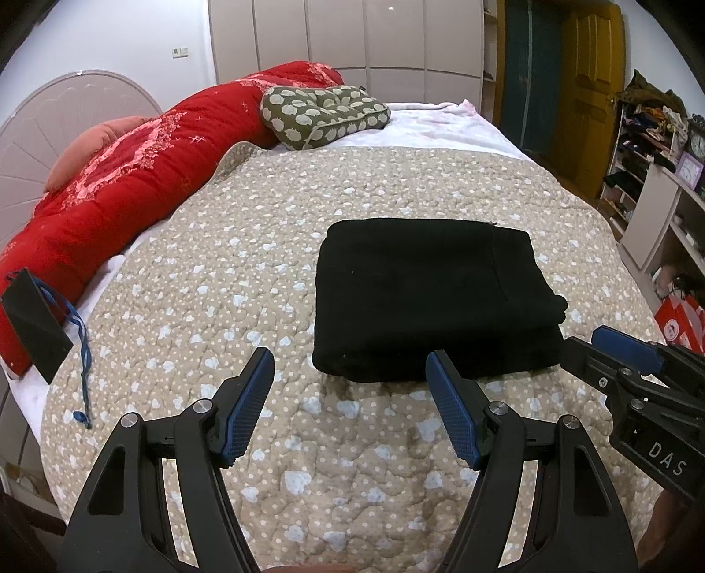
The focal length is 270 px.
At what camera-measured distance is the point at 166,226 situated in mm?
387

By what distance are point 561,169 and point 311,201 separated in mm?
3200

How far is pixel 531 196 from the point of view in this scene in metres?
0.39

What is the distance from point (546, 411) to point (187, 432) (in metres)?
0.23

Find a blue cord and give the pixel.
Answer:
(86, 359)

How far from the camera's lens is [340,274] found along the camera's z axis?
20.4 cm

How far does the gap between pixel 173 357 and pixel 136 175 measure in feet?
1.27

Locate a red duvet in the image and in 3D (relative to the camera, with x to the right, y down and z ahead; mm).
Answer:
[133,177], at (-401, -206, 352)

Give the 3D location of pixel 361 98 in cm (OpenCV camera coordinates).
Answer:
(4.1, -62.3, 73.6)

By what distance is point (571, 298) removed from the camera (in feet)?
0.74

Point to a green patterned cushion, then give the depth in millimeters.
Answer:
[321,112], 585 millimeters

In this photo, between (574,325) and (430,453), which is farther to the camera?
(574,325)

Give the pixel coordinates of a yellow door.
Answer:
(586,84)

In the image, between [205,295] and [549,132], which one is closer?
[205,295]

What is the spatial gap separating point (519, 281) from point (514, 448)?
0.18 meters

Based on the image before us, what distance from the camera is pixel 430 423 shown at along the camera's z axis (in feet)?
0.55

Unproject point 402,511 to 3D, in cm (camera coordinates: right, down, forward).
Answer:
(3.3, 13.9, 12.4)

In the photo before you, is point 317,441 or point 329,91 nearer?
point 317,441

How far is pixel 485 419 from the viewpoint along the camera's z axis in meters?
0.07

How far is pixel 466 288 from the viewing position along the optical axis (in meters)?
0.20

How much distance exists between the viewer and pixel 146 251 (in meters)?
0.32

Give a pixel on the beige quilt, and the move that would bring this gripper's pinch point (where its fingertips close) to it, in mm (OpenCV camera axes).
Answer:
(265,246), offset (-103, -86, 191)
